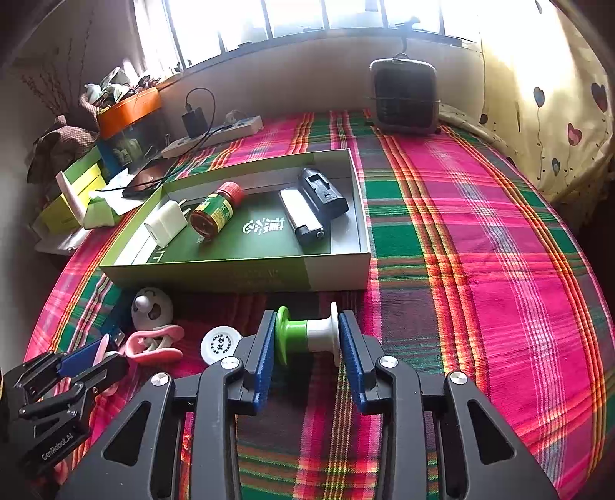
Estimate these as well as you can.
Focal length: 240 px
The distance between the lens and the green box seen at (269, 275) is 14.4 cm.
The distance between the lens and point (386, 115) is 31.6 cm.
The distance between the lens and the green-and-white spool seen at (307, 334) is 10.8 cm.
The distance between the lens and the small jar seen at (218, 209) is 19.9 cm.
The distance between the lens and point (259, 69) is 44.1 cm.
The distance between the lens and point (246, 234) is 20.6 cm.
